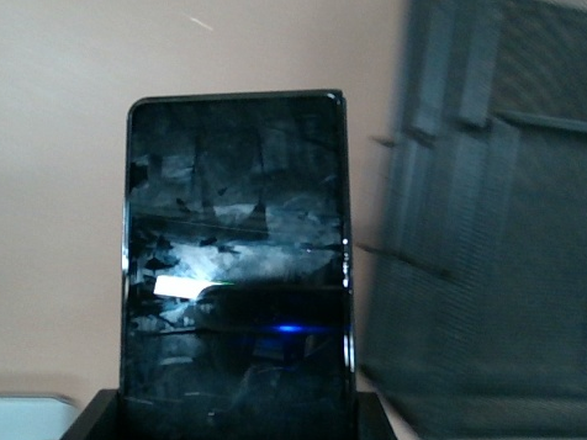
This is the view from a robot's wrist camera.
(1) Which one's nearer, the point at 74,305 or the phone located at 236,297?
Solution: The phone located at 236,297, it seems.
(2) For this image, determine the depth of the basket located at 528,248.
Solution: 434 mm.
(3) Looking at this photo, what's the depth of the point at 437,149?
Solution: About 330 mm from the camera.
